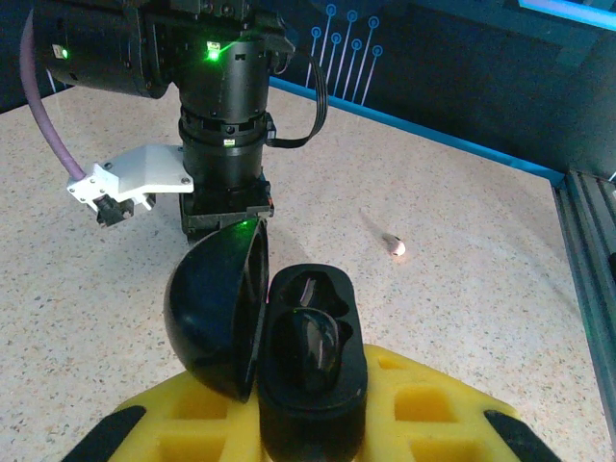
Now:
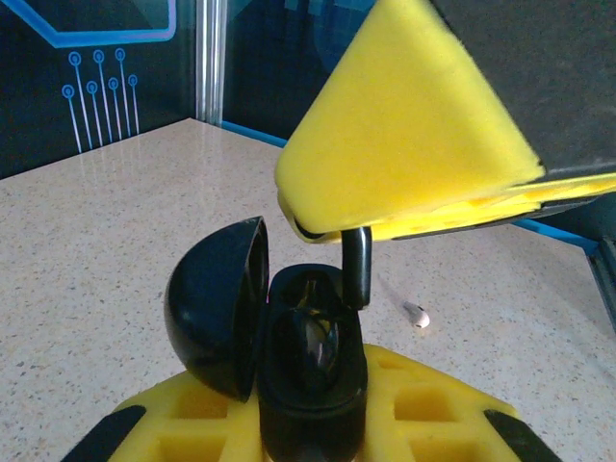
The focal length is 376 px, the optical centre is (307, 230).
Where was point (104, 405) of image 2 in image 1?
[119, 330]
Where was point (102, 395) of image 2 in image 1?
[116, 321]
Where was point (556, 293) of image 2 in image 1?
[521, 222]
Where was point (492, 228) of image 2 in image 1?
[467, 163]
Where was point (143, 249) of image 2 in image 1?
hidden
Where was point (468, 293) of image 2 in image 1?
[441, 223]
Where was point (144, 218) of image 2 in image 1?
hidden
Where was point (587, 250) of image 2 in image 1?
[553, 182]
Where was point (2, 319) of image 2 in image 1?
[11, 259]
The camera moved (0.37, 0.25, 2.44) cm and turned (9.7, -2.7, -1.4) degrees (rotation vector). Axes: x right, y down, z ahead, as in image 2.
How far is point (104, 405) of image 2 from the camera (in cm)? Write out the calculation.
Match in image 1: (119, 330)
Lens distortion: small
Corrected for the turn = (119, 330) rotated by (-9.7, 2.7, 1.4) degrees = (127, 394)
Parallax in x = 127 − 104 = 23 px
Pixels from centre = 127 − 307 = -180 px
Depth = (focal length × move right − pixels from centre × move ahead) / parallax = (376 × 0.37 − (-180) × 2.44) / 23 = (139.12 − (-439.2)) / 23 = 578.32 / 23 = 25.1 cm
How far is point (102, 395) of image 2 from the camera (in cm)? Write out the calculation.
Match in image 1: (116, 321)
Lens distortion: small
Corrected for the turn = (116, 321) rotated by (-9.7, 2.7, 1.4) degrees = (125, 384)
Parallax in x = 125 − 102 = 23 px
Pixels from centre = 125 − 307 = -182 px
Depth = (focal length × move right − pixels from centre × move ahead) / parallax = (376 × 0.37 − (-182) × 2.44) / 23 = (139.12 − (-444.08)) / 23 = 583.2 / 23 = 25.4 cm
